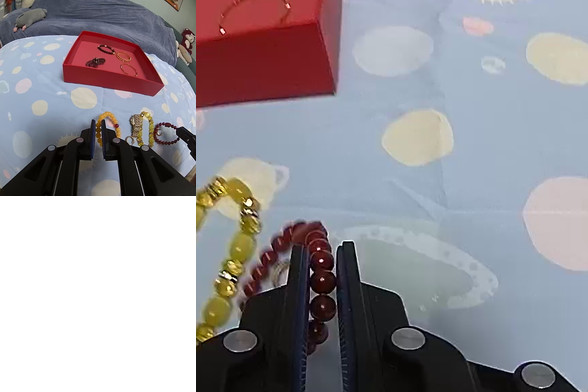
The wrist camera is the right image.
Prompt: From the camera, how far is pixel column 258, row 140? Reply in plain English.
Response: I'd say 20.9 cm.

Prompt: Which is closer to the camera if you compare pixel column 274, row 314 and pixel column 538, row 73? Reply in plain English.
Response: Pretty sure it's pixel column 274, row 314.

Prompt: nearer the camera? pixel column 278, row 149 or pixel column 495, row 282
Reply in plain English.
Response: That would be pixel column 495, row 282.

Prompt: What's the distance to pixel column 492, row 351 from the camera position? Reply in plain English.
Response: The depth is 15.0 cm.

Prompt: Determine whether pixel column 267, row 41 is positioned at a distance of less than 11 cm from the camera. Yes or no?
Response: No

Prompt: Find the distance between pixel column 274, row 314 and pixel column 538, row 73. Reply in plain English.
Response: Around 19.5 cm.

